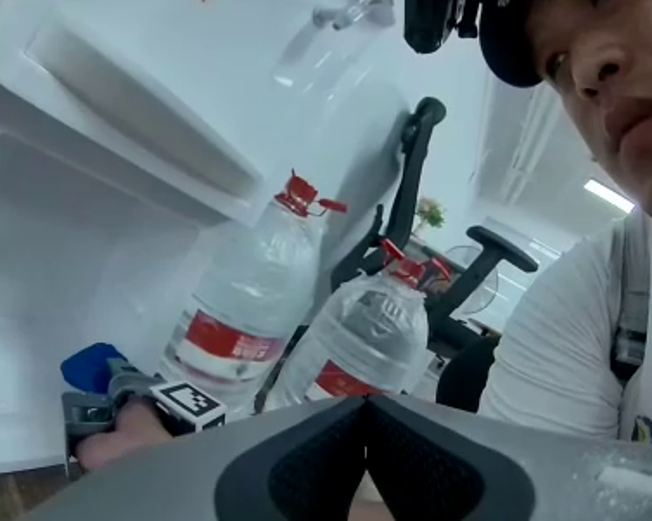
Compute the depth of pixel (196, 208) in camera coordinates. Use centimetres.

27.2 centimeters.

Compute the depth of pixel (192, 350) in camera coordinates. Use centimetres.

39.5 centimeters.

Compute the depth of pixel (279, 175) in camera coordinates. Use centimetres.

30.9 centimeters.

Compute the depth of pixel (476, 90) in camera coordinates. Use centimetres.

155.4 centimeters.

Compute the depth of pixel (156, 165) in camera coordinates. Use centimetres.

18.6 centimeters.

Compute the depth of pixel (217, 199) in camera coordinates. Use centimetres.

25.3 centimeters.

